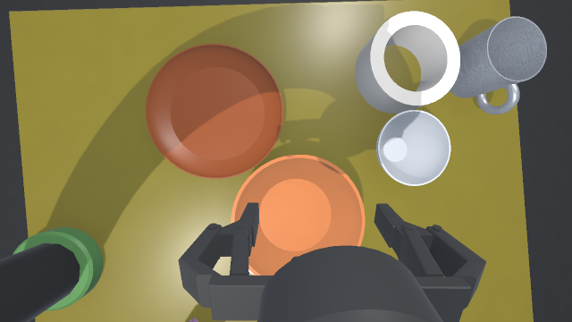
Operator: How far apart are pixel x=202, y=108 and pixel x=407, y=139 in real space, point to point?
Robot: 26.7 centimetres
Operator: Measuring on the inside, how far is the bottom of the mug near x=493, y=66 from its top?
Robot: 6.6 centimetres
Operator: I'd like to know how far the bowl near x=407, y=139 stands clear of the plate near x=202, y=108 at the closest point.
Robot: 11.3 centimetres
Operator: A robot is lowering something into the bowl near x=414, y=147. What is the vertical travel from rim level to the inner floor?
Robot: 4.3 centimetres
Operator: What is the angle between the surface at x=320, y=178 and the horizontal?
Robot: 52 degrees
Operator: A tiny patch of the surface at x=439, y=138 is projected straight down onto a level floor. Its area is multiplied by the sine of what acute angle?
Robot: 21 degrees
